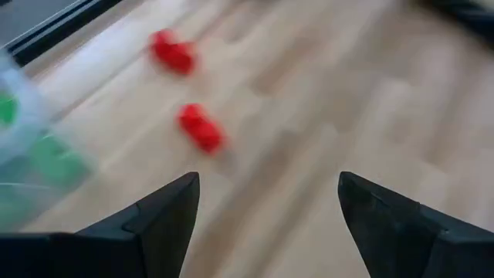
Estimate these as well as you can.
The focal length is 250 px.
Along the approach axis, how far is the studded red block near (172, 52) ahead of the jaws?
256 mm
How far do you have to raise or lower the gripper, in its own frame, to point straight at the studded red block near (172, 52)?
Up 53 mm
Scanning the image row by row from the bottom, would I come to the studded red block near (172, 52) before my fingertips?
No
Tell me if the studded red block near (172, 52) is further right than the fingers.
No
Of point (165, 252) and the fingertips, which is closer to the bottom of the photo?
Point (165, 252)
